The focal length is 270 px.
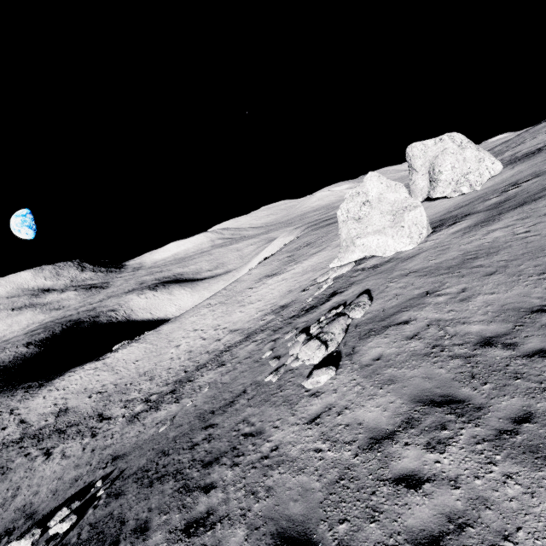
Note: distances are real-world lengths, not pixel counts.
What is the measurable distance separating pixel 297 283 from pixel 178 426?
17757 millimetres

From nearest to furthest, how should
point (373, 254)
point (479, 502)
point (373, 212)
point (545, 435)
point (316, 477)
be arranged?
point (479, 502) < point (545, 435) < point (316, 477) < point (373, 254) < point (373, 212)

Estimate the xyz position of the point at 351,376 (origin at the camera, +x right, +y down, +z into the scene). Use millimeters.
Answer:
(2538, 3334, 8781)

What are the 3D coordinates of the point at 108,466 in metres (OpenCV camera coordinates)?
(-9.13, 10.74, 15.18)

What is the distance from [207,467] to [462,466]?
7.71 metres

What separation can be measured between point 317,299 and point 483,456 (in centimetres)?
1525

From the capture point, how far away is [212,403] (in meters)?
14.5

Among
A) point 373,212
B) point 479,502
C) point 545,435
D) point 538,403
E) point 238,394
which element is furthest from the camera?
point 373,212

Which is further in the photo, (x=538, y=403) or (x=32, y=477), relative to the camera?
(x=32, y=477)

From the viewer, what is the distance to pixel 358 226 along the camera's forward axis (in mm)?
20375

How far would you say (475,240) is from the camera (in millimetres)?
13859

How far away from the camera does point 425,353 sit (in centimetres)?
806

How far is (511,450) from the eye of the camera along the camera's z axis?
182 inches

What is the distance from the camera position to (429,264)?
547 inches

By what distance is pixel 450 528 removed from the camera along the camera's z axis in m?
4.15

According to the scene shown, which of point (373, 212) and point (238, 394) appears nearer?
point (238, 394)

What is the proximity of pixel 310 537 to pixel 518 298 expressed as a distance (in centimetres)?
844

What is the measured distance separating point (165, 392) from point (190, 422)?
1039 centimetres

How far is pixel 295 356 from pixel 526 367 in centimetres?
860

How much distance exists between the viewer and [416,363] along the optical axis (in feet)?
25.8

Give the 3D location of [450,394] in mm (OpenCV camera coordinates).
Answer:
(4081, 2802, 6293)

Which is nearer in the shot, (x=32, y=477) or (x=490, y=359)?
(x=490, y=359)

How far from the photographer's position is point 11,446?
2781 centimetres
